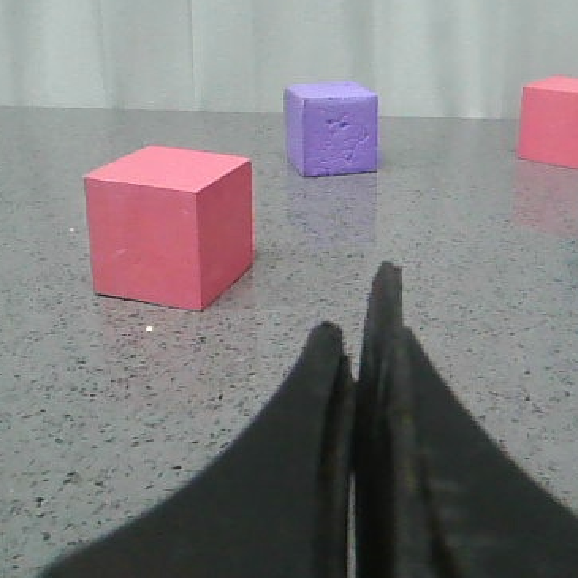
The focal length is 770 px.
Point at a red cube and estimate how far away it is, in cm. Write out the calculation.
Pixel: (170, 211)
Opposite edges: (89, 231), (252, 225)
Size in pixels = √((252 − 89)² + (231 − 225)²) = 163 px
Real size ≈ 8.0 cm
Distance = focal length × real size / size in pixels = 770 × 8.0 / 163 = 37.8 cm
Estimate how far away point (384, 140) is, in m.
0.687
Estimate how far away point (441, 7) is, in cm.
75.1
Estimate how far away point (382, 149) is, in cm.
65.8
